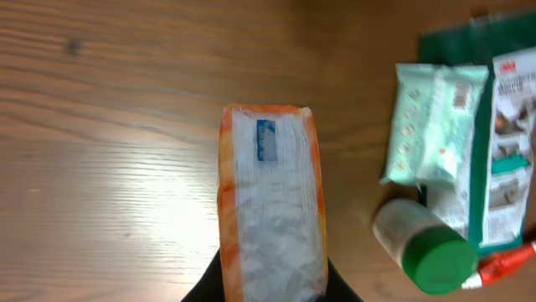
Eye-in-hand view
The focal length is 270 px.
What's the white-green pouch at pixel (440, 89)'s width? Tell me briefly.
The white-green pouch at pixel (440, 89) measures 83 mm across.

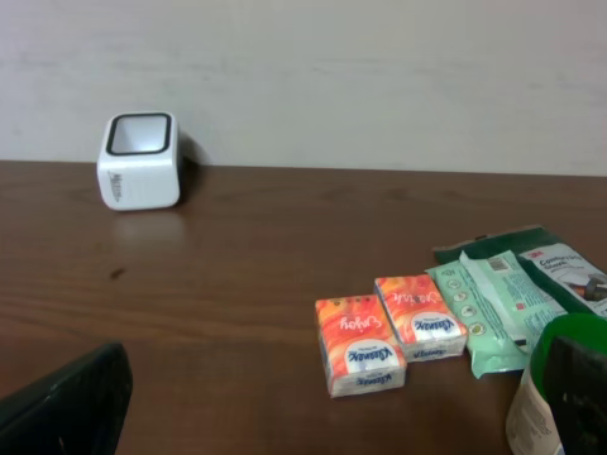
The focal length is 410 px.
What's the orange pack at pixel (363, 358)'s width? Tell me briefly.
The orange pack at pixel (363, 358) measures 53 mm across.

